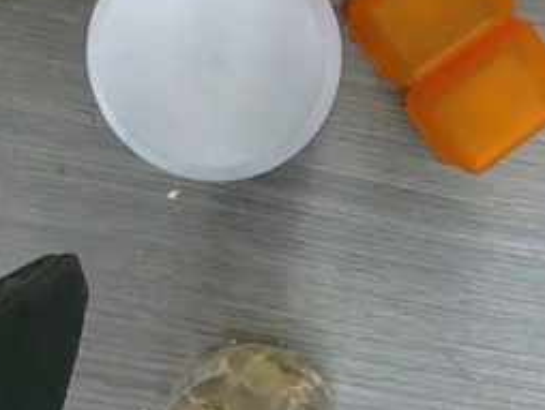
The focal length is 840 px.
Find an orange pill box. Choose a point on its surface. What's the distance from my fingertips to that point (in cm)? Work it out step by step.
Where the fingertips would meet: pixel (326, 280), depth ≈ 14.9 cm
Orange pill box: pixel (436, 28), depth ≈ 21.0 cm
Ahead = object depth − fingertip depth = 21.0 − 14.9 = 6.1 cm
Right of the fingertips ≈ 2.6 cm
Down from the fingertips ≈ -5.6 cm
Total distance = √(ahead² + right² + down²) = √(6.1² + 2.6² + (-5.6)²) = 8.7 cm
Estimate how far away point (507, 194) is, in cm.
24.2
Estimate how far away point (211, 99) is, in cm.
14.4
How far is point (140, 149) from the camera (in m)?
0.15
